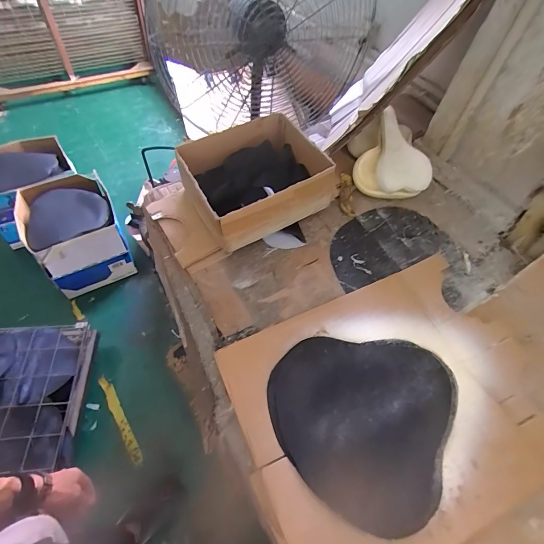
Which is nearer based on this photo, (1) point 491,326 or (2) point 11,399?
(1) point 491,326

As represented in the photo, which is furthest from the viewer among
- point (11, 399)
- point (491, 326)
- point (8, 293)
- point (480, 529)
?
point (8, 293)

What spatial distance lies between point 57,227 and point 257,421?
148.9 cm

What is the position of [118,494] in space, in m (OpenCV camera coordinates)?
(-0.519, 0.754, 1.162)

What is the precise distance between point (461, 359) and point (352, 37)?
100.1 cm

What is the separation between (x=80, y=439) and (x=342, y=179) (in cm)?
132.9

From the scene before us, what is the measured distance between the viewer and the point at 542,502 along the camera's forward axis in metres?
0.61

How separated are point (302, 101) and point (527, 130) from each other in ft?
2.34

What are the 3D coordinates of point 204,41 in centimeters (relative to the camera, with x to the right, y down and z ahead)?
(-19.7, -67.8, 100.6)

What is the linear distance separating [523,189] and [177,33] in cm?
103.3

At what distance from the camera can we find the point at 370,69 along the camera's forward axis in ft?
3.91

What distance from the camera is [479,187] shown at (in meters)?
0.98

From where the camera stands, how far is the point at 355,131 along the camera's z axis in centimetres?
100.1

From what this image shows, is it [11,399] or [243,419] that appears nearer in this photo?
[243,419]

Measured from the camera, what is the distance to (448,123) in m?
0.99

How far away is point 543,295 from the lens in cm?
78.2

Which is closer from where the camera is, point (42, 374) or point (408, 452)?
point (408, 452)

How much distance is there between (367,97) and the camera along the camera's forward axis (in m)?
1.09

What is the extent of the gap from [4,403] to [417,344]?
1.40 m

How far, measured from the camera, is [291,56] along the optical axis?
42.40 inches

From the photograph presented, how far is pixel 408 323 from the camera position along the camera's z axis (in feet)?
2.57

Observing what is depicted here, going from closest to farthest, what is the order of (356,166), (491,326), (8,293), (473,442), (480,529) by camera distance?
(480,529)
(473,442)
(491,326)
(356,166)
(8,293)

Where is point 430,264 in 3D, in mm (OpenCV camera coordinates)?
(399, -20, 859)
